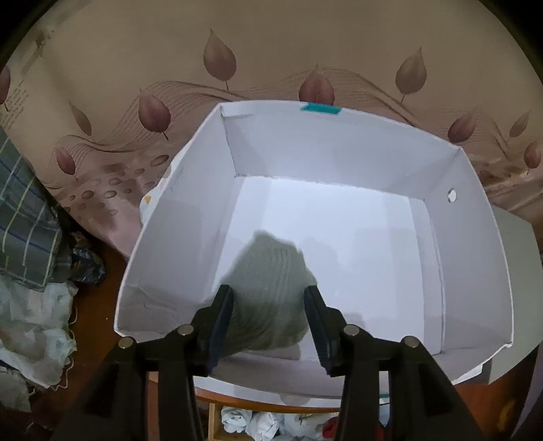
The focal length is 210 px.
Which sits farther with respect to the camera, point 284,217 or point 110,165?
point 110,165

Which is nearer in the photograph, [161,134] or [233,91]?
[233,91]

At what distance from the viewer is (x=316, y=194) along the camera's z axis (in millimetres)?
260

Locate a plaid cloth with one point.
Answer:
(24,210)

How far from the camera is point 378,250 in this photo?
0.725 ft

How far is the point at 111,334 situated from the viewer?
23.93 inches

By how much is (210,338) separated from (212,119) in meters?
0.191

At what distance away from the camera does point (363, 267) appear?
0.213m

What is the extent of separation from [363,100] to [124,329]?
40.7 cm

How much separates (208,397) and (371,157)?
31.9 centimetres

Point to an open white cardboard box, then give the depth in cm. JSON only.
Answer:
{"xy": [339, 153], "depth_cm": 22.2}

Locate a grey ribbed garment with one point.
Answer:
[268,271]

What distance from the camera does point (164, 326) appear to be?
0.135 m

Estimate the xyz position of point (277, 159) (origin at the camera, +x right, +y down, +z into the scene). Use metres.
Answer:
(0.012, -0.092, 0.247)

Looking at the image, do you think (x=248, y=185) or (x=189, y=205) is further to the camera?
(x=248, y=185)

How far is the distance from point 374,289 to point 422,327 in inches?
3.27

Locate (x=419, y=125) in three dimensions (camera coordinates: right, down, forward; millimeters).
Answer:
(282, -201, 274)

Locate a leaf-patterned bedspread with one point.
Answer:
(136, 68)

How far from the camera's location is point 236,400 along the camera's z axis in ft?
0.505

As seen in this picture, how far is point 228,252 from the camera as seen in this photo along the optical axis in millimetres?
231

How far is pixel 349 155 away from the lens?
0.221 meters
